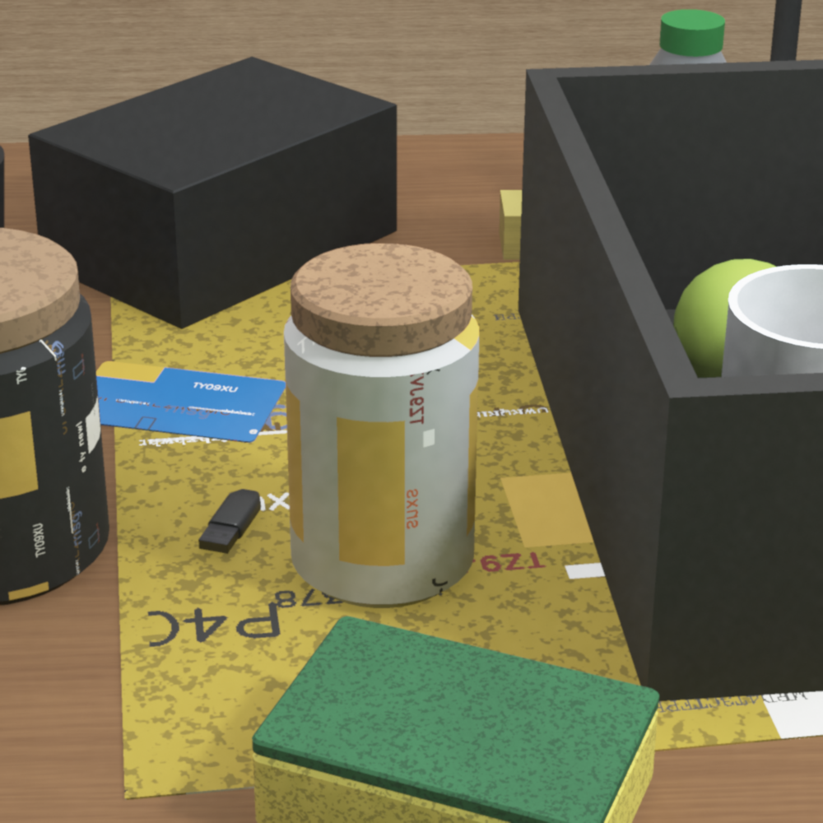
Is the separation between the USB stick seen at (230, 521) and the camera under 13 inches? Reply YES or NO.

NO

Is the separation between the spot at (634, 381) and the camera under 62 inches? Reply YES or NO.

YES

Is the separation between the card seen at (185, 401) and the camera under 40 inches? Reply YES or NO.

YES

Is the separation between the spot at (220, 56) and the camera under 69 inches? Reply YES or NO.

NO

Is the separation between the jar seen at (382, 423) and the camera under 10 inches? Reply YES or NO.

NO

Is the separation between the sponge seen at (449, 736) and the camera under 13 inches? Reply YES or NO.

NO

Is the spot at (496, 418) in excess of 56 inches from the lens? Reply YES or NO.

NO

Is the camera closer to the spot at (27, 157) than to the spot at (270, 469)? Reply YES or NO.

NO

